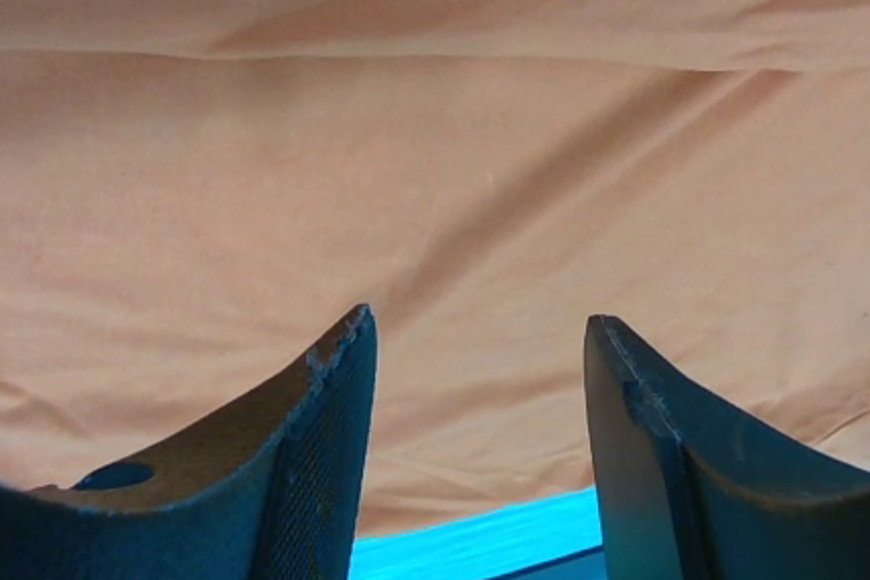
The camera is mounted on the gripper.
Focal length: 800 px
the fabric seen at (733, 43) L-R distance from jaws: 67 millimetres to the right.
